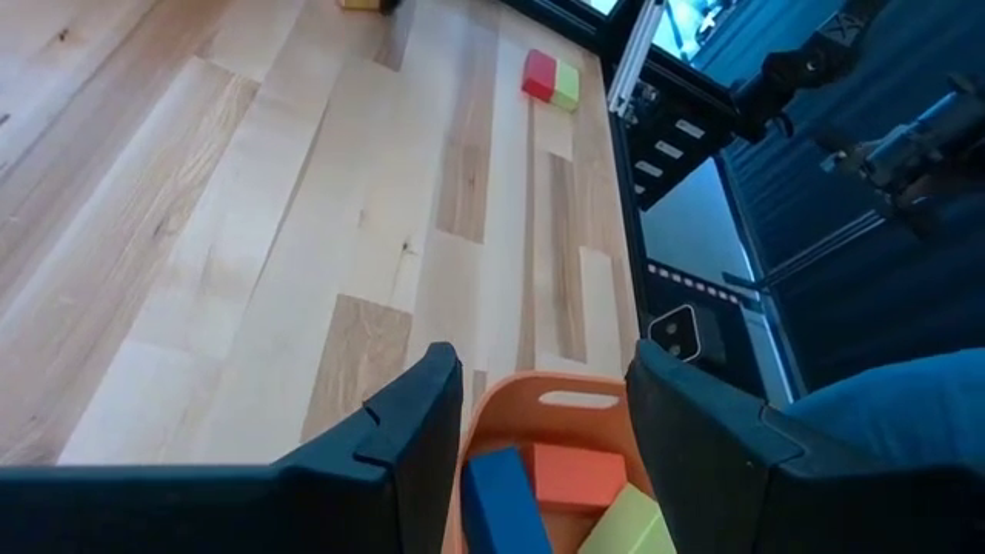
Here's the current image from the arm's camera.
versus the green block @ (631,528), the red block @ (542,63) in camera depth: farther
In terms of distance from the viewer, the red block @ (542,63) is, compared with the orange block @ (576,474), farther.
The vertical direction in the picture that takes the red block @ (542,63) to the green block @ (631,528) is down.
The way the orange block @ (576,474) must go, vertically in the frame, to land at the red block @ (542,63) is up.
